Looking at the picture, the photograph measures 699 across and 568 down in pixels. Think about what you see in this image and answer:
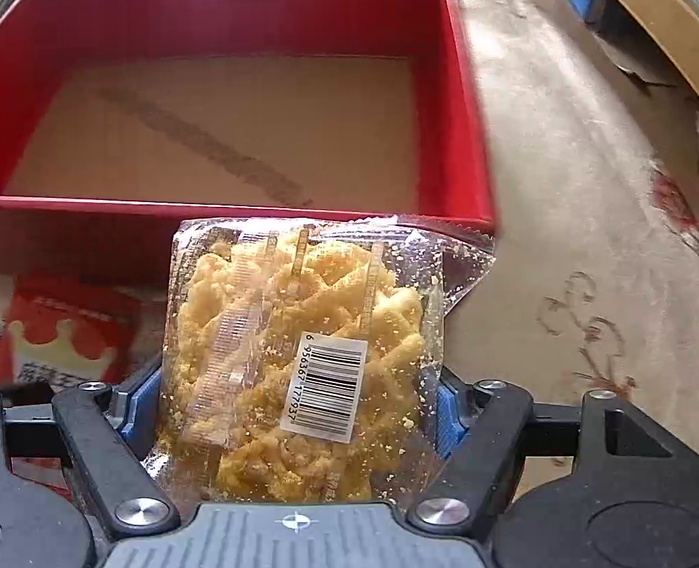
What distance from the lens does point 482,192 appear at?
170mm

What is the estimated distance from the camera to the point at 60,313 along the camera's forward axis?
0.20m

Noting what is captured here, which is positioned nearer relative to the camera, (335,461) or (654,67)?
(335,461)

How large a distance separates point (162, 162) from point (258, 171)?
5.5cm

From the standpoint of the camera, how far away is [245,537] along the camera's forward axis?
2.12 inches

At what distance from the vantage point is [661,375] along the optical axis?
0.683 feet

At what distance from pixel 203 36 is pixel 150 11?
3.8 cm

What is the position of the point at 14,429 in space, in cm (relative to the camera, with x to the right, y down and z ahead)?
(-6.0, 2.8, 7.5)

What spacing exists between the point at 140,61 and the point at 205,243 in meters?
0.24

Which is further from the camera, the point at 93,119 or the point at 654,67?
the point at 654,67

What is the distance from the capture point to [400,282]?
0.405ft

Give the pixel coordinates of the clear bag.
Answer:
[297,328]

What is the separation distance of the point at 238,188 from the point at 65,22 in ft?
0.59

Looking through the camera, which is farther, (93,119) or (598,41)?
(598,41)

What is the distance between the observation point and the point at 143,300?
22.1cm

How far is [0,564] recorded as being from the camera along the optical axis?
4.0cm

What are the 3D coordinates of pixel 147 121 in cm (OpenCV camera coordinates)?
(-11.8, -9.5, 27.2)

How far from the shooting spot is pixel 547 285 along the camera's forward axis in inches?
9.02
